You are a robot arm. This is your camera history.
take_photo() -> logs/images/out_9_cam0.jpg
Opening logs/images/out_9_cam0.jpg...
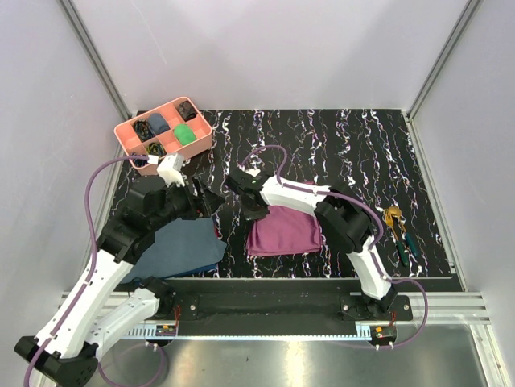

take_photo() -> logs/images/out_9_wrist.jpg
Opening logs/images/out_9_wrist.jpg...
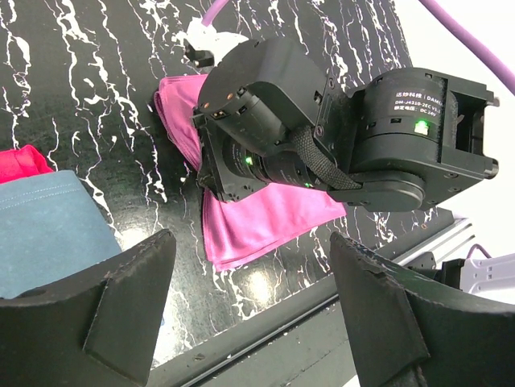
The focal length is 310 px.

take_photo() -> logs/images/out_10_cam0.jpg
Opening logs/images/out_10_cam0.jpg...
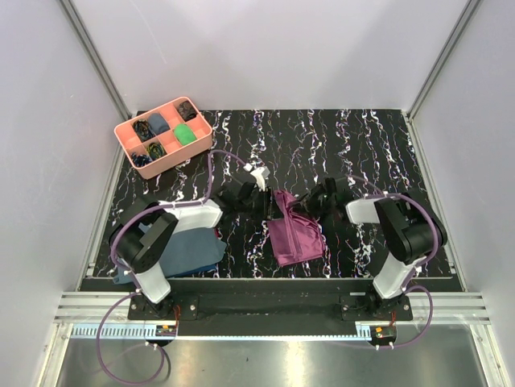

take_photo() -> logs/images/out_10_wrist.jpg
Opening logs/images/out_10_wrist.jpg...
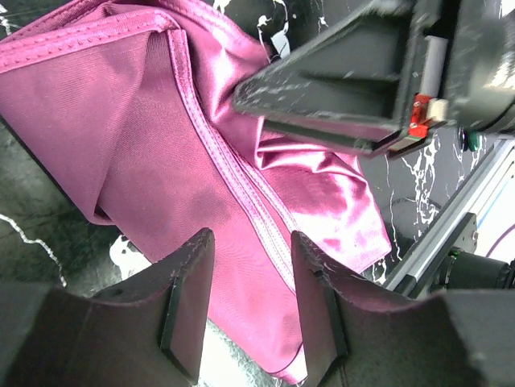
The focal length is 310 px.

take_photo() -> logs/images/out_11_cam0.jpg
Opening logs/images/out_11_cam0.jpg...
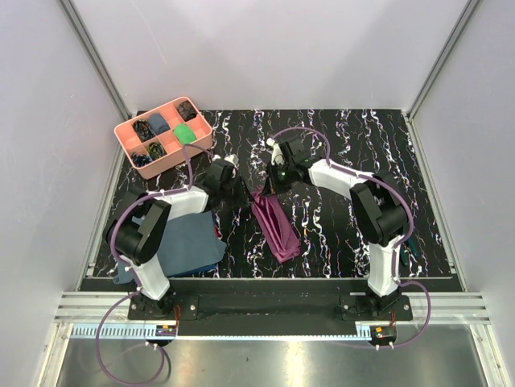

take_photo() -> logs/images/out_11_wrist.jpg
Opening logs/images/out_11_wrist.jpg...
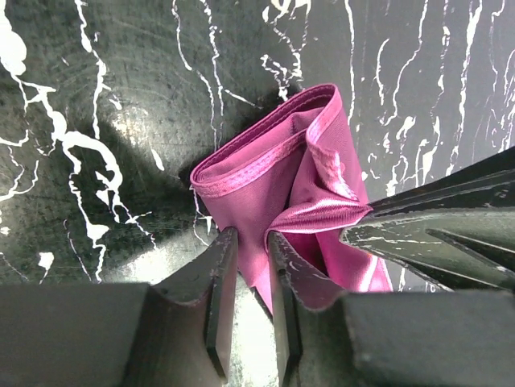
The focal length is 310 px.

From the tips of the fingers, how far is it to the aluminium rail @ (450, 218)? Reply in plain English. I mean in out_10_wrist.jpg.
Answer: Measured at the fingertips, my distance to the aluminium rail @ (450, 218) is 376 millimetres.
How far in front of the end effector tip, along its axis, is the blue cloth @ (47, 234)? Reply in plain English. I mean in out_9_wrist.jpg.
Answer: The along-axis distance from the fingertips to the blue cloth @ (47, 234) works out to 63 millimetres.
